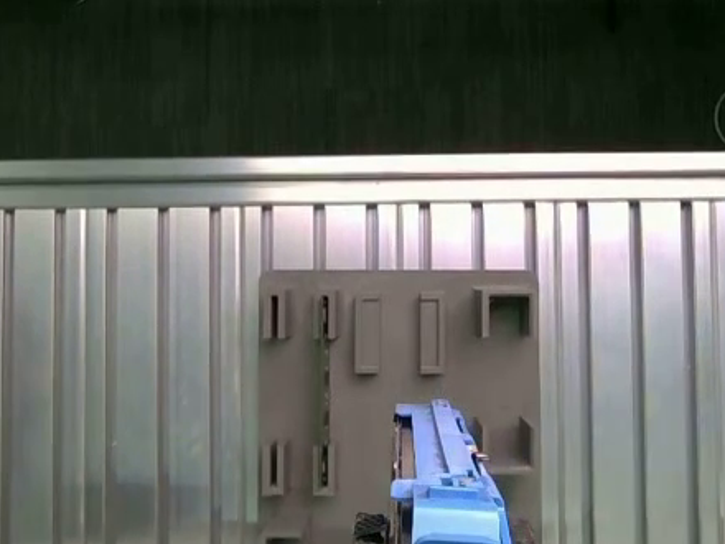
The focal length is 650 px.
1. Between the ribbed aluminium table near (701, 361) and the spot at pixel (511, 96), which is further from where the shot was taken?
The spot at pixel (511, 96) lies farther out.
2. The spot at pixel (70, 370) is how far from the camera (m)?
Roughly 0.504 metres.
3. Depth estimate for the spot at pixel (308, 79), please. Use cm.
Roughly 134.3 centimetres from the viewpoint.
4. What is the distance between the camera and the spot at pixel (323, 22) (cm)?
Somewhere near 134.3 centimetres.
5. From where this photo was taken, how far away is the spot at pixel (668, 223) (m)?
About 0.479 metres from the camera.
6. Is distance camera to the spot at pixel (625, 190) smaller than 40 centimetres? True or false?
false
